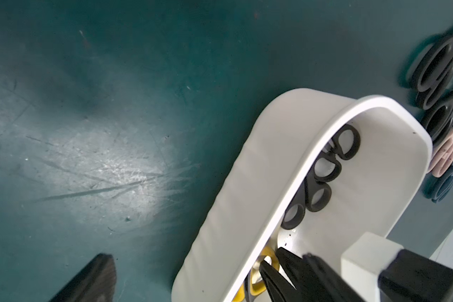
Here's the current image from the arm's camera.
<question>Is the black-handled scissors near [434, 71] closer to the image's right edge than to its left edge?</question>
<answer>yes</answer>
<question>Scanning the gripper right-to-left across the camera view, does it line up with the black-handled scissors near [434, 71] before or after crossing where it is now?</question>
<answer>before</answer>
